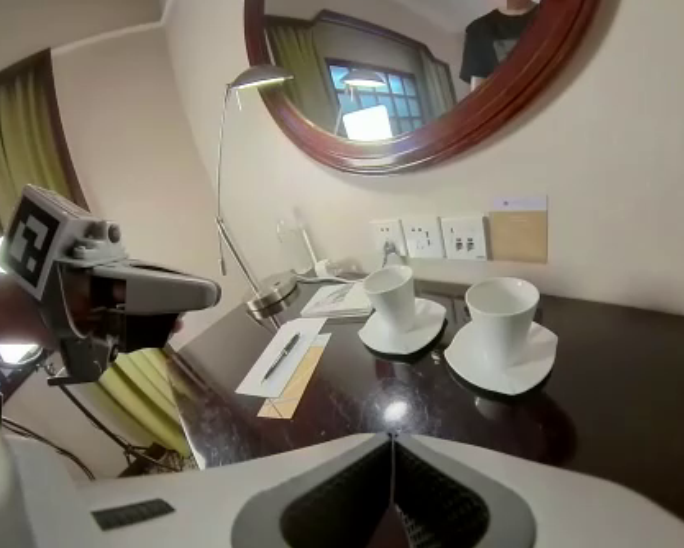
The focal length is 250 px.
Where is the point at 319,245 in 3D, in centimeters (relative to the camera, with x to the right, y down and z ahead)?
(-7.5, -9.3, 81.6)

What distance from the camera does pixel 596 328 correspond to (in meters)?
0.23

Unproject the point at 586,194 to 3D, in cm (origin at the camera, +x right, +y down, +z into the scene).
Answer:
(34.2, -13.0, 24.8)

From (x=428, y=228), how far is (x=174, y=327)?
45.0 centimetres

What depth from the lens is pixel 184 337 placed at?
46.00 inches

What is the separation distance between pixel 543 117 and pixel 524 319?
0.962ft

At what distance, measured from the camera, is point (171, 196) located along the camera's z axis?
1.12 meters

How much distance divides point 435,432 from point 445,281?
13.79 inches

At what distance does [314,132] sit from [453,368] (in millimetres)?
587

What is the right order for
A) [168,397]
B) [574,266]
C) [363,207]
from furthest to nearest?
[168,397]
[363,207]
[574,266]

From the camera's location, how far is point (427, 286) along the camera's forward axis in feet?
1.71

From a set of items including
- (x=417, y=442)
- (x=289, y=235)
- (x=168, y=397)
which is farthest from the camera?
(x=168, y=397)

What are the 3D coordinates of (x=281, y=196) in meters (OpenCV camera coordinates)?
(-0.207, -0.262, 0.838)

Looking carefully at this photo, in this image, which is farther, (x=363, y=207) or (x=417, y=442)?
(x=363, y=207)

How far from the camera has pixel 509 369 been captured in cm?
24.6

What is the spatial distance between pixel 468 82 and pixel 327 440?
0.54 m

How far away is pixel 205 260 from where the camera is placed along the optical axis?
1.25m

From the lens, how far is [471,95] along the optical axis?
0.30 meters

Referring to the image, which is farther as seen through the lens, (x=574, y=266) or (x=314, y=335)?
(x=314, y=335)

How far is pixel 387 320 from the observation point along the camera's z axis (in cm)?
38.8

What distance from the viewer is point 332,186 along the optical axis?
0.64m

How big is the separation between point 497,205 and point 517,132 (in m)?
0.12

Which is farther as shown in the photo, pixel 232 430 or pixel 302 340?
pixel 302 340
